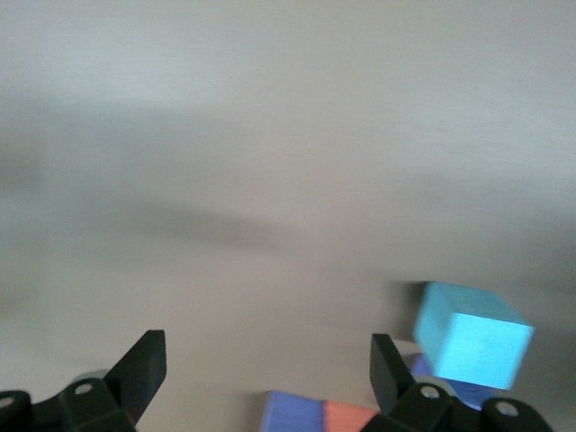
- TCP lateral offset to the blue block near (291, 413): right 0.010 meters
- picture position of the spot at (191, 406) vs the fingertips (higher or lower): lower
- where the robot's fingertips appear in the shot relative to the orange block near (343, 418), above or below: above
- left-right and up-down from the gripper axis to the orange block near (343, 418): right 0.063 meters and down 0.153 meters
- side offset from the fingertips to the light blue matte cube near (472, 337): right 0.147 meters
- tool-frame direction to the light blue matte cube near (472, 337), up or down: down
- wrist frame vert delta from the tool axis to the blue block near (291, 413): down 0.146 meters
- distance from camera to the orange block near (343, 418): 0.348 meters
